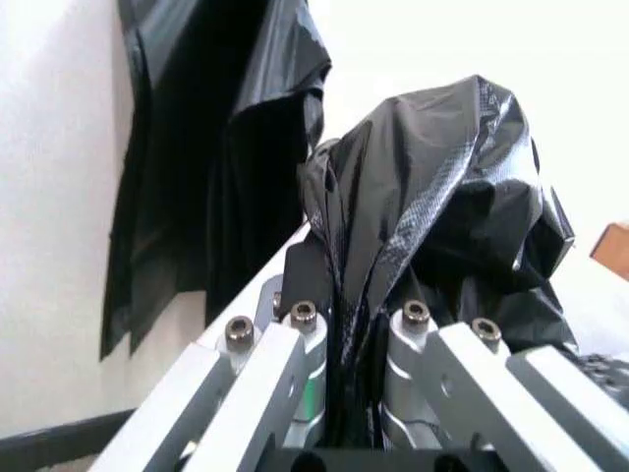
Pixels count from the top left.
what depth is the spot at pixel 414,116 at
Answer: 0.124 metres from the camera.
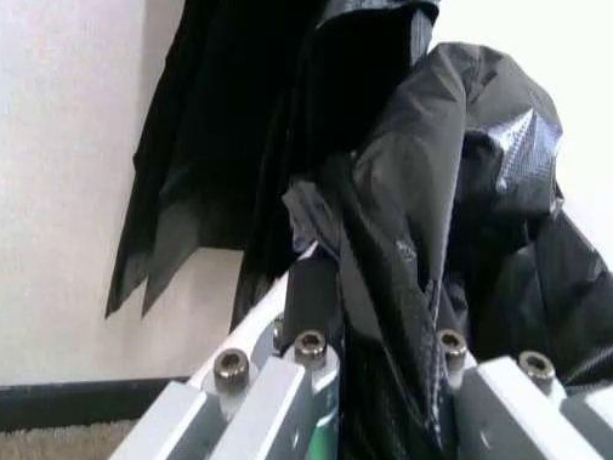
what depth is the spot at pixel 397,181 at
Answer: 0.128 metres from the camera.
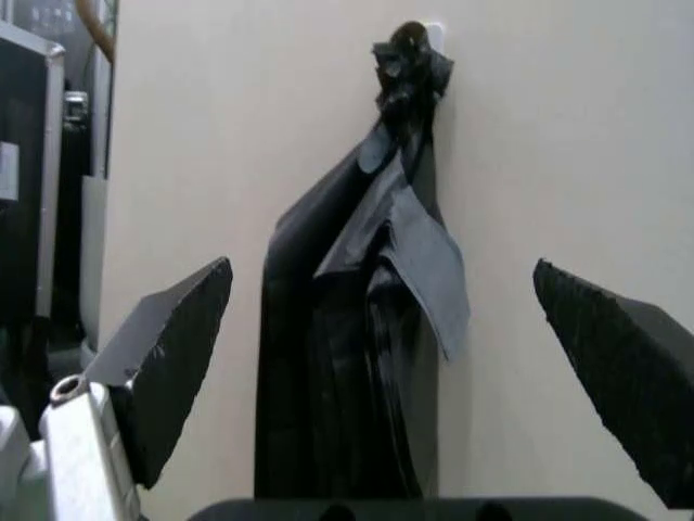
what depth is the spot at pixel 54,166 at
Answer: 0.936 metres from the camera.
